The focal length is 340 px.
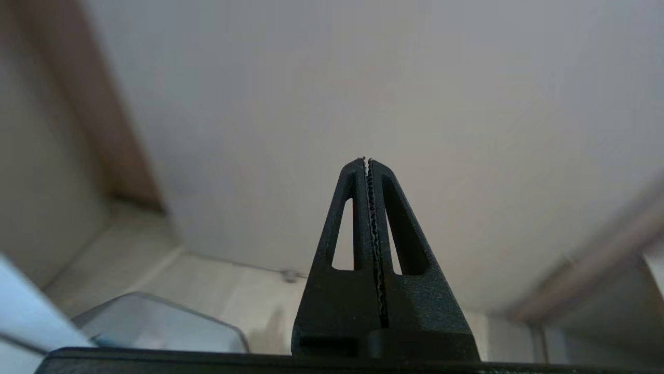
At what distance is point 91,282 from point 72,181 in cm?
26.6

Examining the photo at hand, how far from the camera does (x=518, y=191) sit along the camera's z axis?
0.529 m

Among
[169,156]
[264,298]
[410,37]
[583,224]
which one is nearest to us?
[410,37]

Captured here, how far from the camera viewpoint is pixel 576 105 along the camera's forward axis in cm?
41.2

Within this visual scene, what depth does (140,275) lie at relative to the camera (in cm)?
87.8

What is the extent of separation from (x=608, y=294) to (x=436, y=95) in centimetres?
51.4

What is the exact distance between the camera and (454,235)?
2.118 ft

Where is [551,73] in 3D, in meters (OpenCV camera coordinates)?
(0.258, -0.134, 0.392)

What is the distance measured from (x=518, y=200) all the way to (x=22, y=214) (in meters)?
1.028

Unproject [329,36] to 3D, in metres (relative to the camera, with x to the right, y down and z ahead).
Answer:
(-0.005, -0.192, 0.427)

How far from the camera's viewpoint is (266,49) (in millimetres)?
463

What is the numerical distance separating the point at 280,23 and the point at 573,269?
64.7cm

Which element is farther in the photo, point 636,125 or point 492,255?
point 492,255

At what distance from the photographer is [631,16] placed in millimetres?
338

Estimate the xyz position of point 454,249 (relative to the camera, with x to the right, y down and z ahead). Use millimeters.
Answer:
(245, 123, 675)

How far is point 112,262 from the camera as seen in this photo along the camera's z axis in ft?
2.958

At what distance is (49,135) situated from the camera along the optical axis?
773mm

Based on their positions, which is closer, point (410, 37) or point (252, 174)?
point (410, 37)

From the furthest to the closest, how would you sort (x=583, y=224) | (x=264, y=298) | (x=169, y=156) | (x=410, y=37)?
(x=264, y=298) → (x=169, y=156) → (x=583, y=224) → (x=410, y=37)

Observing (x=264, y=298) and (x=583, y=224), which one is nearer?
(x=583, y=224)

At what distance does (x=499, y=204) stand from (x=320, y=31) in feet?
1.288

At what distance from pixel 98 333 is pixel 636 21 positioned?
0.877 metres

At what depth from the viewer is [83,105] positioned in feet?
2.612
